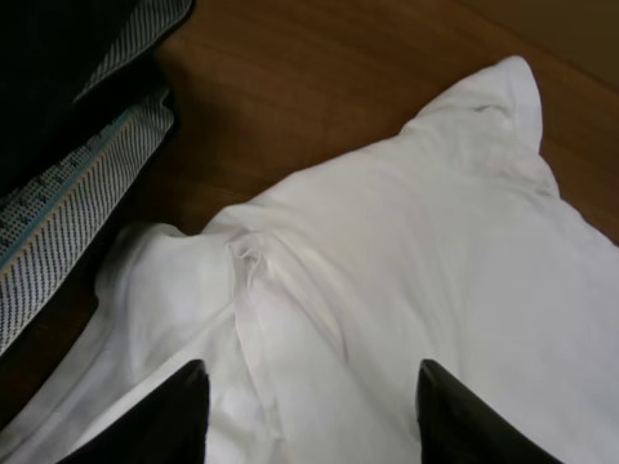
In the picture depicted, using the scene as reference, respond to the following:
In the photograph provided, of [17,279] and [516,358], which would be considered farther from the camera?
[516,358]

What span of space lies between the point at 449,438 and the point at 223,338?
0.189 m

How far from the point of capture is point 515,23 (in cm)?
37.7

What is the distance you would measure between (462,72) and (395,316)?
8.63 inches

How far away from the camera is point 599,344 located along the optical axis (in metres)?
0.335

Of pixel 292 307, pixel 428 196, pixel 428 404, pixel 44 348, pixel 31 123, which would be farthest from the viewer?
pixel 428 196

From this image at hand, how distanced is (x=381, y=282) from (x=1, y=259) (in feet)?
0.689

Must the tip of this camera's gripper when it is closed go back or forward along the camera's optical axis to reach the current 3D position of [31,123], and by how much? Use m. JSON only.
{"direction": "forward", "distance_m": 0.051}

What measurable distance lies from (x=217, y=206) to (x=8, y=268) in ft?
0.415

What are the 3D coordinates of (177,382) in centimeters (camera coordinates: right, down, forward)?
(-2.5, 2.9, 8.0)

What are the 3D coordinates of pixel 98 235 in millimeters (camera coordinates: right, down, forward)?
(-88, 1, 176)

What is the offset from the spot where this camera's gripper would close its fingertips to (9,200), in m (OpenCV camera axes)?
(-0.109, -0.045, 0.056)

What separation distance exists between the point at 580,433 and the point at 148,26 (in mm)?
386

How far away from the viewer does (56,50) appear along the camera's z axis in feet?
0.503

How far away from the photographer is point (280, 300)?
0.854ft

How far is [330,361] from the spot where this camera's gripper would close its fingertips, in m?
0.173

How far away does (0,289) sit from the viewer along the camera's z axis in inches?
5.80

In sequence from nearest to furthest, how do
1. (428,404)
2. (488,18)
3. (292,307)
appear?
1. (428,404)
2. (292,307)
3. (488,18)

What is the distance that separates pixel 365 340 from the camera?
272 millimetres

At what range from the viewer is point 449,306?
11.73 inches

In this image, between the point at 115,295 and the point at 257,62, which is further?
the point at 257,62

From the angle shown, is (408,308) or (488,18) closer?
(408,308)

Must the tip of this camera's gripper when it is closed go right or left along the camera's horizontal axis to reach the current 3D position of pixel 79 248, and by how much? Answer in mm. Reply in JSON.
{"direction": "left", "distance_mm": 91}

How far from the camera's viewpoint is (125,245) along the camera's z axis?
0.237 metres

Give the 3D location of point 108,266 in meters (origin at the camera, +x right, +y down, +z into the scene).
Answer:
(-0.111, 0.019, 0.234)

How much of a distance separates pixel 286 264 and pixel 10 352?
0.151 m

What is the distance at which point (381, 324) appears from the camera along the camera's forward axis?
27.8 cm
